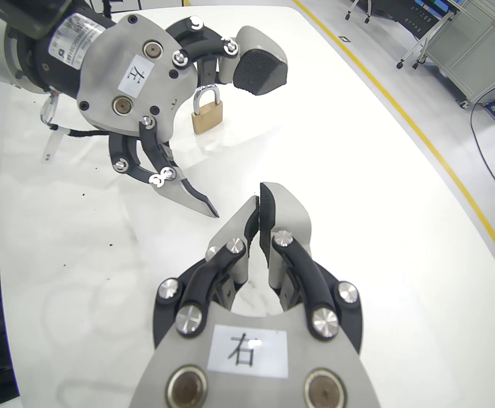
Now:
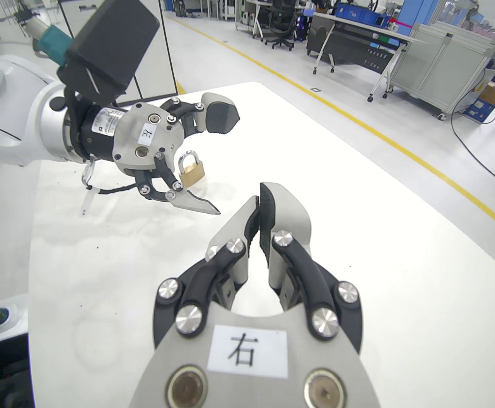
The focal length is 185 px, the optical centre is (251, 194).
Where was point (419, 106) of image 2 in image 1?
[445, 86]
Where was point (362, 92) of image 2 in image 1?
[393, 55]
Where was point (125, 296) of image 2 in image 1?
[115, 260]
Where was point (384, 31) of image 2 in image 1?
out of view
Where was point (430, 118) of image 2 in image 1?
[452, 103]
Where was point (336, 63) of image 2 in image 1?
[373, 12]
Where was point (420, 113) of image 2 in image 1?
[444, 94]
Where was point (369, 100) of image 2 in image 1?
[398, 66]
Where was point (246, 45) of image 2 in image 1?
out of view
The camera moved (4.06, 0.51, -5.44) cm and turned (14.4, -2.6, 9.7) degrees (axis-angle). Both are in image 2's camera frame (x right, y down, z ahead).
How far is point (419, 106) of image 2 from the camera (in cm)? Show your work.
Same point in image 1: (445, 86)
Lens distortion: too large to triangulate
Depth by eye ≈ 235.0 cm
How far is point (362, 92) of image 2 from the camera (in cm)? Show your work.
Same point in image 1: (393, 55)
Lens distortion: too large to triangulate
Depth by eye ≈ 251.0 cm
